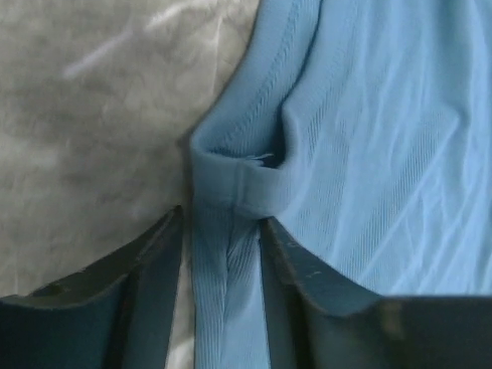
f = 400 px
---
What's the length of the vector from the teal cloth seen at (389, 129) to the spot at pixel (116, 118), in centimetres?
approx 13.7 cm
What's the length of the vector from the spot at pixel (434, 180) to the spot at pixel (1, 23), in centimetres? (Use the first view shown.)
That's roughly 22.8 cm.
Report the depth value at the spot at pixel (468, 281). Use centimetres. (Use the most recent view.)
Approximately 31.2 cm.
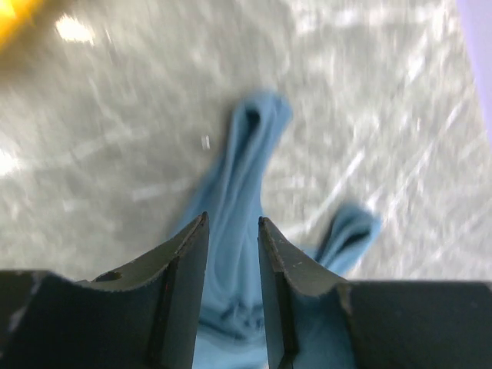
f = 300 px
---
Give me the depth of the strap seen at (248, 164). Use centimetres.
Looks like 23.7 cm.
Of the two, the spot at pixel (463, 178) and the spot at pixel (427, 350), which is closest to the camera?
The spot at pixel (427, 350) is nearer.
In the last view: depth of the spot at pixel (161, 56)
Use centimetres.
Roughly 19.4 cm from the viewpoint.
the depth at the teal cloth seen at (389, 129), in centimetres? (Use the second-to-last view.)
The camera is 20.1 cm from the teal cloth seen at (389, 129).
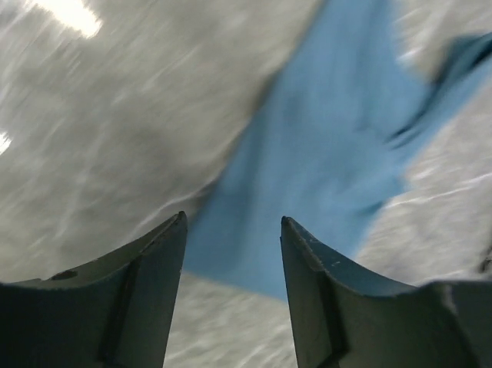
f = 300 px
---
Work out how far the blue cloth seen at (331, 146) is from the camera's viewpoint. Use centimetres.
Somewhere near 25.0 cm.
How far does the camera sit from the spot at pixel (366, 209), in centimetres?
I'd estimate 28.7 cm.
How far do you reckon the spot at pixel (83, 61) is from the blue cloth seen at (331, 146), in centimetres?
It's about 18.5 cm.
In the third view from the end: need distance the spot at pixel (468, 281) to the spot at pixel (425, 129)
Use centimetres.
Around 16.1 cm, point to point.
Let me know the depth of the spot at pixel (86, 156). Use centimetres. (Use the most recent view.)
About 17.2 cm from the camera.
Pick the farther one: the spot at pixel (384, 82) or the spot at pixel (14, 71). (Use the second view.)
The more distant is the spot at pixel (384, 82).
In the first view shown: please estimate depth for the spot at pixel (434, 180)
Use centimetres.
Depth: 23.8 cm.
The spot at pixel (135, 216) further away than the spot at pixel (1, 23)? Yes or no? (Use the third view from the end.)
yes
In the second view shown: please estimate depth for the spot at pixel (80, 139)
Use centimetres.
Roughly 18.9 cm.
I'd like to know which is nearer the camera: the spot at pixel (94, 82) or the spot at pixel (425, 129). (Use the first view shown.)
Should be the spot at pixel (94, 82).
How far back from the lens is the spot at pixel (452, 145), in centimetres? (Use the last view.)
The spot at pixel (452, 145) sits about 37.1 cm away.
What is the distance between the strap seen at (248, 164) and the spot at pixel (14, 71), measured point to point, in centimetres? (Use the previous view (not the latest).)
approx 15.6 cm
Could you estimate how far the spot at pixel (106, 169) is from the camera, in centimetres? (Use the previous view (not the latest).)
About 20.2 cm from the camera.
